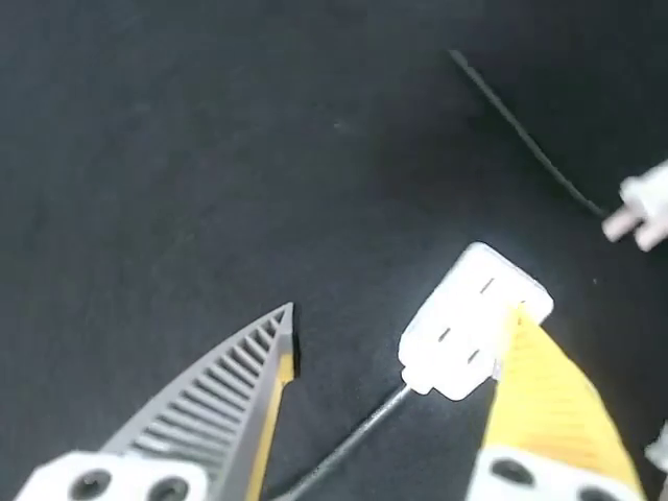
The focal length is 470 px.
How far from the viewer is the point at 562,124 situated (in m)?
0.161

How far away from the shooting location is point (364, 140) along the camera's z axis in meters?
0.172

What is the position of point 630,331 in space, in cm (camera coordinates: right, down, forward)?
(10.8, 3.0, 16.7)

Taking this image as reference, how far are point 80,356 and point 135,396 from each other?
29 millimetres

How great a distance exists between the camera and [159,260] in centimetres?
19.2

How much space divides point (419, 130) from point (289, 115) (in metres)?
0.047

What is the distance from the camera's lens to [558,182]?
16.4cm

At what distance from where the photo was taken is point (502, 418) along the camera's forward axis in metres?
0.084

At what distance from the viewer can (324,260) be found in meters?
0.181

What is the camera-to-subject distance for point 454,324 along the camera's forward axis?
0.155 m

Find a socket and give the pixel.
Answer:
[471, 324]

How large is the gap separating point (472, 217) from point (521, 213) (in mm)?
17

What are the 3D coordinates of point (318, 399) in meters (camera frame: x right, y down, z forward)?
(-0.002, 0.062, 0.190)

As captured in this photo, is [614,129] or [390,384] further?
[390,384]

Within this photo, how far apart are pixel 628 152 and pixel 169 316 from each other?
179mm

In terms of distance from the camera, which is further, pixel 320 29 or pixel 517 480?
pixel 320 29

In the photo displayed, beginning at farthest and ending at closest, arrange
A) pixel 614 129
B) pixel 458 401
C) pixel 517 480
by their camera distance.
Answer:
pixel 458 401 → pixel 614 129 → pixel 517 480

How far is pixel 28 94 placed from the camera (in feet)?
0.629
